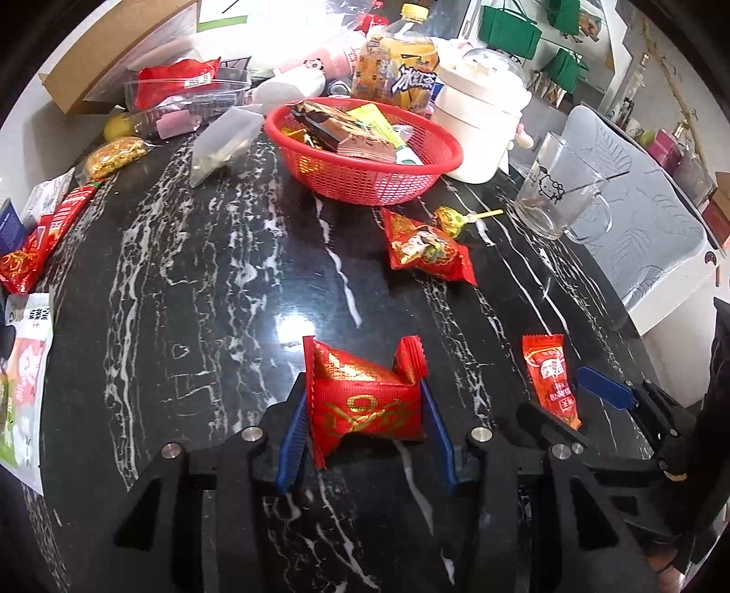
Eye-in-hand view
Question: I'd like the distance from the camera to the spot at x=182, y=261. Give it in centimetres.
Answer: approx. 16.5 cm

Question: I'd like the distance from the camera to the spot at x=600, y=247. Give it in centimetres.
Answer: approx. 43.5 cm

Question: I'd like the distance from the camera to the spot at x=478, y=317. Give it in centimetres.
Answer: approx. 18.6 cm

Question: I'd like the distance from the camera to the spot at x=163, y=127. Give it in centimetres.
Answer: approx. 24.1 cm

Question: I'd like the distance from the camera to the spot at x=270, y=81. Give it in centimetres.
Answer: approx. 27.6 cm

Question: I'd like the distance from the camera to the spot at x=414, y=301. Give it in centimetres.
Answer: approx. 18.3 cm

